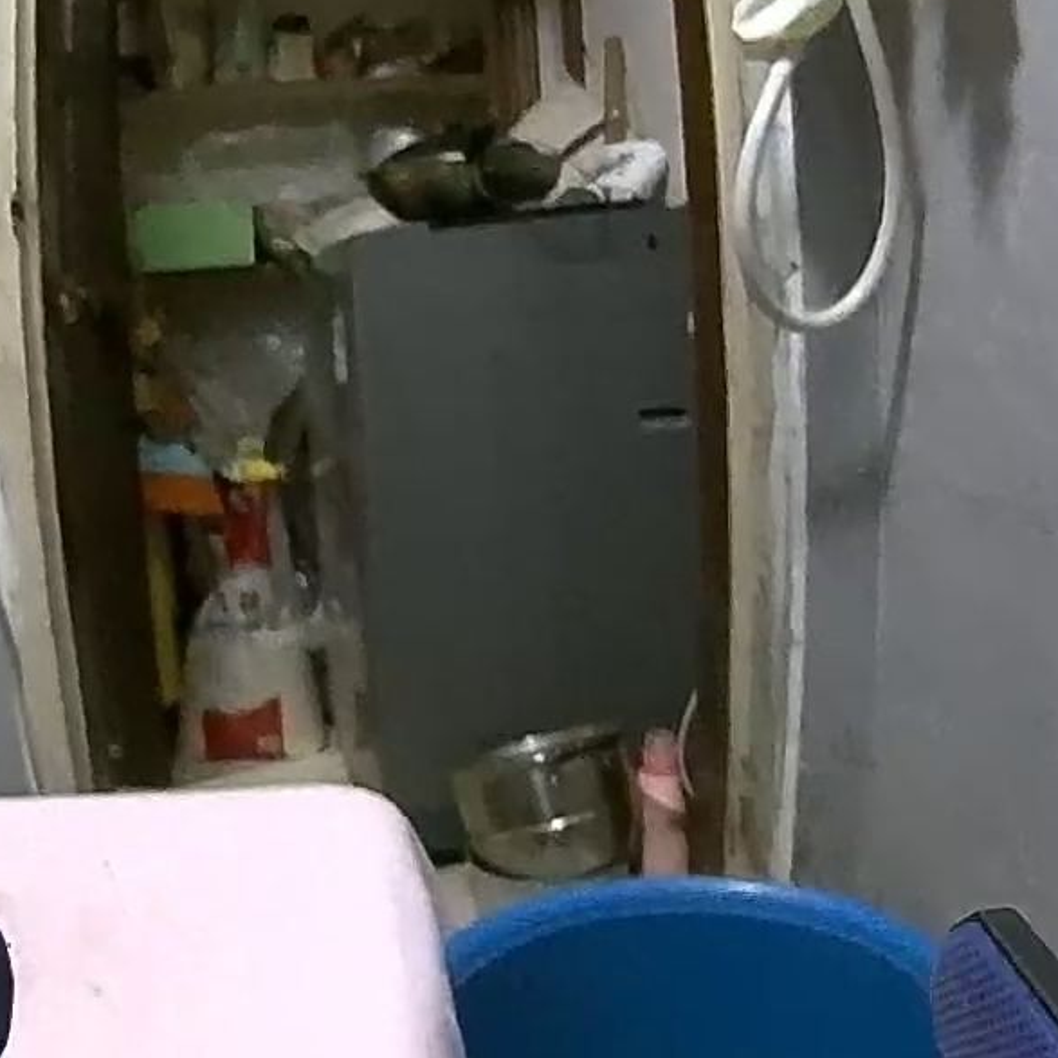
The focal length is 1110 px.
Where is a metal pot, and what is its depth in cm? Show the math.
Pixel: (548, 793)
Edge pixels: (462, 820), (630, 795)
Apparent size = √((630 - 462)² + (820 - 795)²) = 170 px
True size ≈ 19.6 cm
Distance from the camera = focal length × true size / apparent size = 1110 × 19.6 / 170 = 128.0 cm
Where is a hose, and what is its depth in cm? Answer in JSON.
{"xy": [884, 105], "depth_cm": 85.6}
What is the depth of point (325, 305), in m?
1.523
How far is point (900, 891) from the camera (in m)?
1.073
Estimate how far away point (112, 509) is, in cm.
174.5
